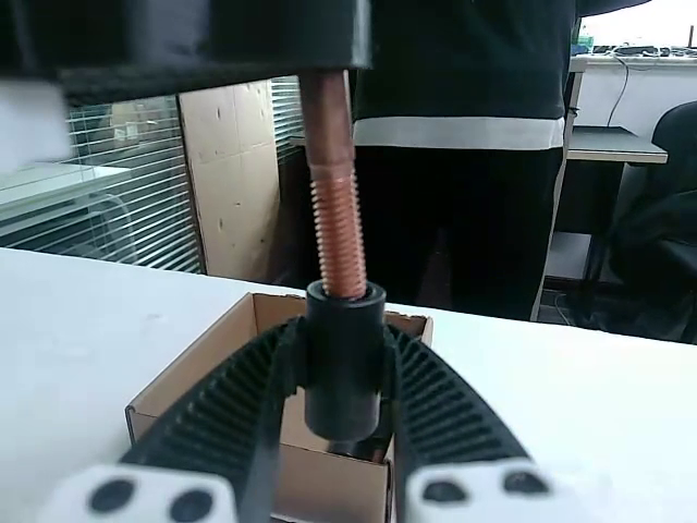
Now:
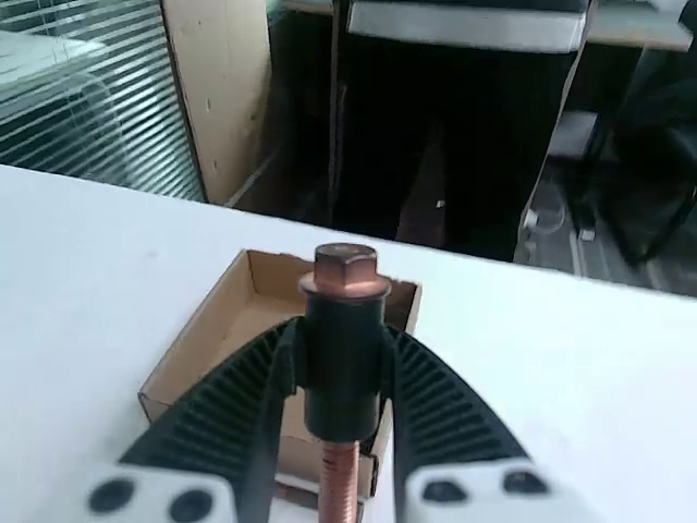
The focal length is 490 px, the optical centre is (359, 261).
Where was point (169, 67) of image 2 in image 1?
[186, 189]
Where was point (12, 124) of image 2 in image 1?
[28, 231]
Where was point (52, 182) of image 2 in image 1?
[62, 263]
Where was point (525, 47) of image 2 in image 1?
[513, 148]
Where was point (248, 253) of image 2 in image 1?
[254, 295]
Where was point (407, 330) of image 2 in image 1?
hidden
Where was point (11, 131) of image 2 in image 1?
[27, 237]
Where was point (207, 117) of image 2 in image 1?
[218, 236]
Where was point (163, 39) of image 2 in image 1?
[182, 165]
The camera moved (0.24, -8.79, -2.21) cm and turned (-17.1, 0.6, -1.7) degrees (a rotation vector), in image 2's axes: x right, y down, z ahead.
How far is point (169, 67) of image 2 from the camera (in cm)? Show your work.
Match in image 1: (186, 189)
Lens distortion: small
With the camera's turn undone = (186, 189) rotated by (17.1, -0.6, 1.7) degrees = (168, 21)
Shift in y = 21 − 67 = -46 px
Pixels from centre = 21 − 261 = -240 px
Depth = (focal length × move down − pixels from centre × move ahead) / shift = (490 × (-8.79) − (-240) × (-2.21)) / (-46) = (-4307.1 − 530.4) / (-46) = -4837.5 / (-46) = 105.2 cm
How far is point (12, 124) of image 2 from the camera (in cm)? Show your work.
Match in image 1: (28, 231)
Lens distortion: small
With the camera's turn undone = (28, 231) rotated by (17.1, -0.6, 1.7) degrees = (0, 65)
Shift in y = 65 − 124 = -59 px
Pixels from centre = 65 − 261 = -196 px
Depth = (focal length × move down − pixels from centre × move ahead) / shift = (490 × (-8.79) − (-196) × (-2.21)) / (-59) = (-4307.1 − 433.16) / (-59) = -4740.26 / (-59) = 80.3 cm
